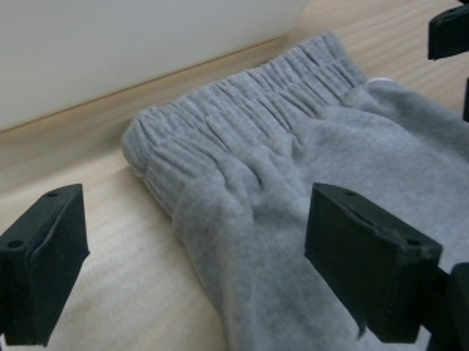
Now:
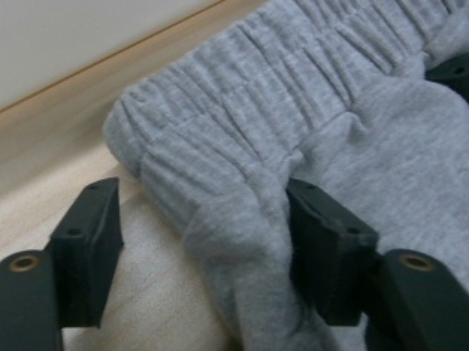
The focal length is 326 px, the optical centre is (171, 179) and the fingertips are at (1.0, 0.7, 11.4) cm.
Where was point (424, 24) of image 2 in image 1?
[338, 92]
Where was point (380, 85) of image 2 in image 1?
[308, 122]
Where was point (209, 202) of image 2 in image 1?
[191, 181]
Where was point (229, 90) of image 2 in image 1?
[210, 114]
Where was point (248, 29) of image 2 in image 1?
[221, 85]
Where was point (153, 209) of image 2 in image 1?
[150, 198]
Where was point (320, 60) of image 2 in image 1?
[268, 105]
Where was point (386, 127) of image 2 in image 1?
[315, 150]
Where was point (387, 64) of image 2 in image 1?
[312, 112]
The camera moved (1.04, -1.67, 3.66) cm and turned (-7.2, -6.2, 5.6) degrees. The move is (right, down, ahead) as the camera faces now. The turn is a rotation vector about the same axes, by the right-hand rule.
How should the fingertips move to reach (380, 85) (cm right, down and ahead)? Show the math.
In image 1: (308, 122)
Lens distortion: small
With the camera's turn undone = (308, 122) rotated by (7.2, 6.2, -5.6) degrees = (348, 58)
Disparity in x = 348 - 380 = -32 px
Pixels from centre = 348 - 171 = 177 px
Depth = (focal length × move right - pixels from centre × move ahead) / disparity = (326 × 1.04 - 177 × 3.66) / (-32) = (339.04 - 647.82) / (-32) = -308.78 / (-32) = 9.6 cm
Right of the camera = (x - centre x) × depth / focal length = (380 - 171) × 9.6 / 326 = 6.2 cm
Down from the camera = (y - centre y) × depth / focal length = (85 - 179) × 9.6 / 326 = -2.8 cm
From the fingertips = (right, down, depth) - fingertips = (6.2, -2.8, 9.6) - (1.0, 0.7, 11.4) = (5.2, -3.5, -1.8) cm
Between the fingers? no
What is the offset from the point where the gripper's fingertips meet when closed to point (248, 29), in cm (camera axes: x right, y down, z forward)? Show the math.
In image 1: (221, 85)
Lens distortion: small
With the camera's turn undone = (221, 85) rotated by (7.2, 6.2, -5.6) degrees = (249, 29)
Disparity in x = 249 - 248 = 1 px, too small to triangulate
Estimated depth ≈ 10.1 cm
Right of the camera = (x - centre x) × depth / focal length = (248 - 171) × 10.1 / 326 = 2.4 cm
Down from the camera = (y - centre y) × depth / focal length = (29 - 179) × 10.1 / 326 = -4.6 cm
From the fingertips = (right, down, depth) - fingertips = (2.4, -4.6, 10.1) - (1.0, 0.7, 11.4) = (1.4, -5.3, -1.3) cm
Between the fingers? no
